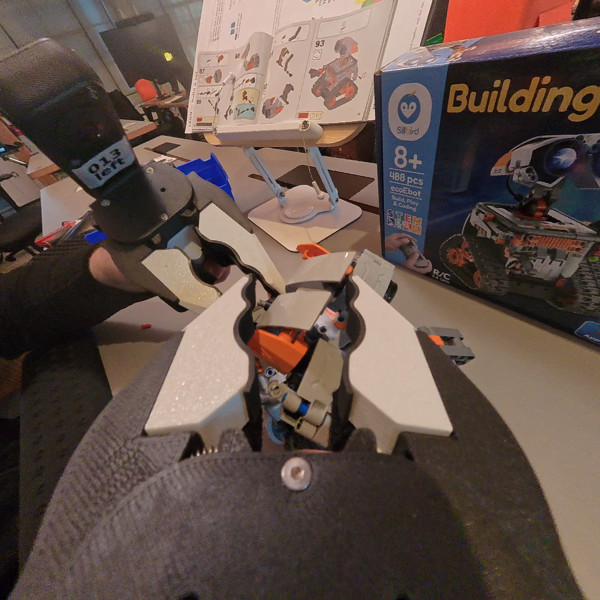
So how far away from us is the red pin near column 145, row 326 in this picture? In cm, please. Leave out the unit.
40.6
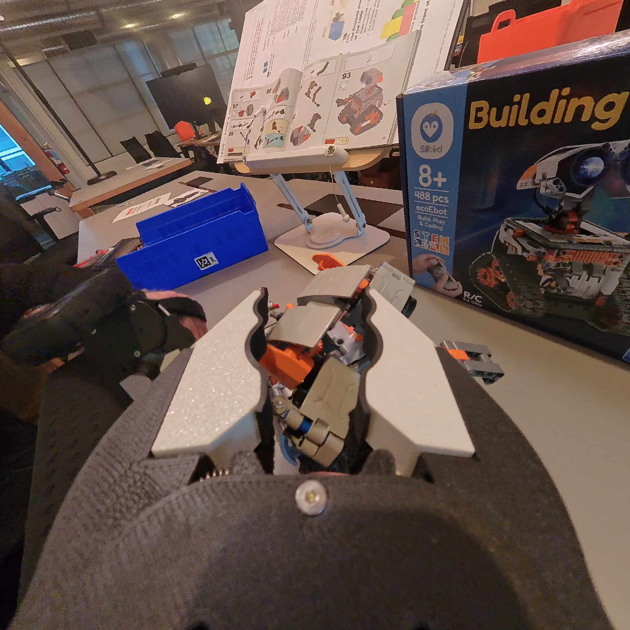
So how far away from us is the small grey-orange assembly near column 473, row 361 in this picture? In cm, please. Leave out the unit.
18.3
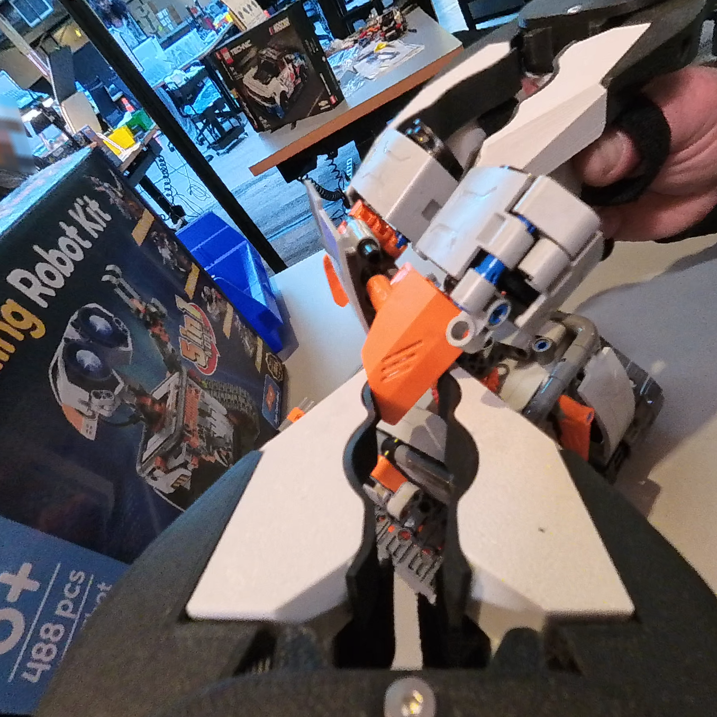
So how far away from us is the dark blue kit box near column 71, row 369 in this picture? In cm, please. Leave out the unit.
23.0
